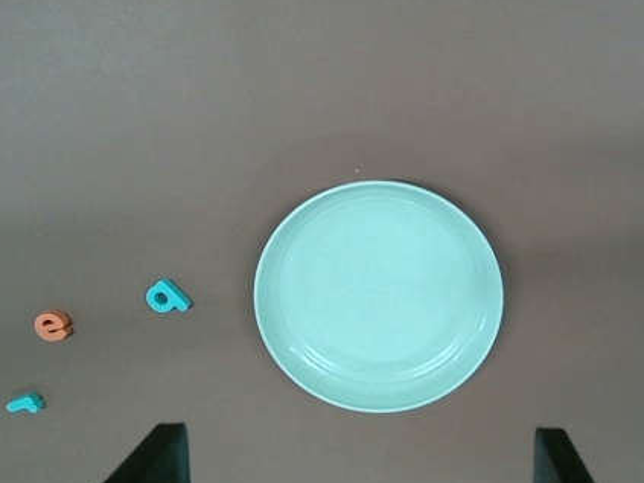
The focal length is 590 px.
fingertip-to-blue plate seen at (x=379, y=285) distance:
0.325m
